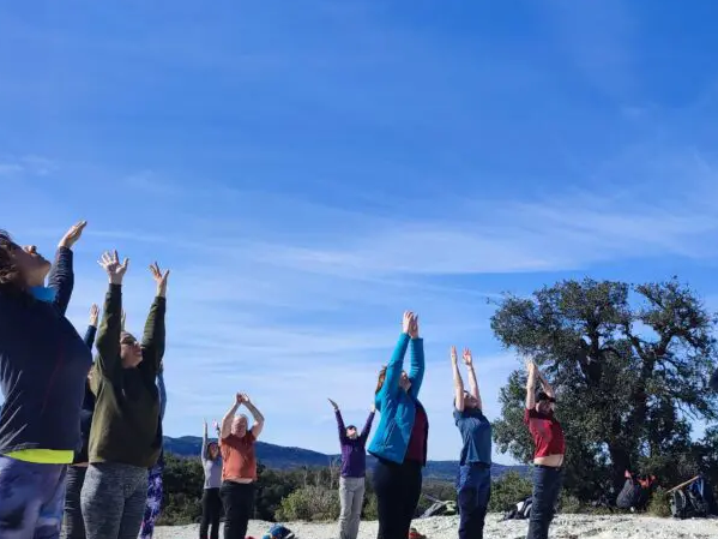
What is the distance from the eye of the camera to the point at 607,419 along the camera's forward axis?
2186 centimetres

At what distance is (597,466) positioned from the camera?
72.0 feet

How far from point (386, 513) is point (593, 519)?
10954 mm

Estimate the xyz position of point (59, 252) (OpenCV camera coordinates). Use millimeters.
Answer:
(-1332, -68, 4065)

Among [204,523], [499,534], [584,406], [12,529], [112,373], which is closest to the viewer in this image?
[12,529]

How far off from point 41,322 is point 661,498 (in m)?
17.8

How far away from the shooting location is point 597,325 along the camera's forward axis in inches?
910

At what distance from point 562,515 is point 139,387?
565 inches

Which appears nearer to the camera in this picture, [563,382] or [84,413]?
[84,413]

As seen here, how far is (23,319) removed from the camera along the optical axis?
11.0ft

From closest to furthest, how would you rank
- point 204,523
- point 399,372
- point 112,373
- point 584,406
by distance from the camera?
1. point 112,373
2. point 399,372
3. point 204,523
4. point 584,406

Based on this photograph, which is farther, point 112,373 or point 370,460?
point 370,460

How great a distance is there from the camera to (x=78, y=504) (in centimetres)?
677

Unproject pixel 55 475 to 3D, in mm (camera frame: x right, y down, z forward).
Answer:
(-1121, 769, 3327)

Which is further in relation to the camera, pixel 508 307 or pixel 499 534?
pixel 508 307

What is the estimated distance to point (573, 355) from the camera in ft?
75.6

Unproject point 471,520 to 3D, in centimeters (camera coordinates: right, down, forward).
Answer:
(124, 277, 957)

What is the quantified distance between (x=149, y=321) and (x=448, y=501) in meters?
17.7

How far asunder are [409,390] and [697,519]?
39.6ft

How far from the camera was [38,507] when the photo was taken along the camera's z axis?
3263 millimetres

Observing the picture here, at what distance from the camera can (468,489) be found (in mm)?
9268

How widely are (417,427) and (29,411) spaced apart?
408cm

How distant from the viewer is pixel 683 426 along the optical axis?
71.2 ft
